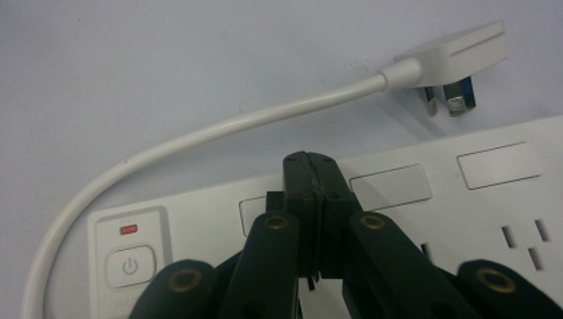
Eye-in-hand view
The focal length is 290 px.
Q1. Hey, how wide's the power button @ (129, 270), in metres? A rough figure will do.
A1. ~0.02 meters

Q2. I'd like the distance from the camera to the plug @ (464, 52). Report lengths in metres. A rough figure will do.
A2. ~0.11 meters

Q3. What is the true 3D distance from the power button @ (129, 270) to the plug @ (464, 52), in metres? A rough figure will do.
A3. ~0.15 meters

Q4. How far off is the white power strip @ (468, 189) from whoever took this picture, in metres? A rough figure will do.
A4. ~0.11 meters

